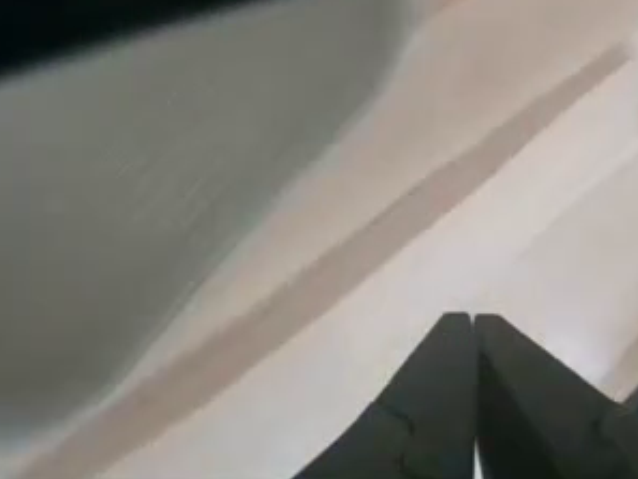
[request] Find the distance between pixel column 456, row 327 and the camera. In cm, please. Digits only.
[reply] 9.9
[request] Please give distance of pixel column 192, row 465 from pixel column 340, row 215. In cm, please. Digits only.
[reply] 8.3
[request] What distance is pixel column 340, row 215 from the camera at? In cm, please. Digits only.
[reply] 20.8
